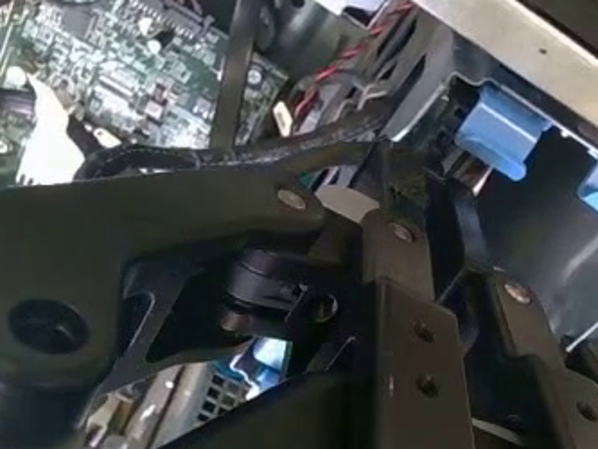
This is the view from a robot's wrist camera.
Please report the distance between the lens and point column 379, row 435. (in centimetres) around 7.2 centimetres
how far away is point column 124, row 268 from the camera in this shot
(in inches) around 3.3 inches
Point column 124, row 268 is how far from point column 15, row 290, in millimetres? around 13 millimetres
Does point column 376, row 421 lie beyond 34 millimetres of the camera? yes
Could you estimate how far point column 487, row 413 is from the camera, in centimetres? around 10.1 centimetres
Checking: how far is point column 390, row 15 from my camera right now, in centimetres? around 20.5 centimetres
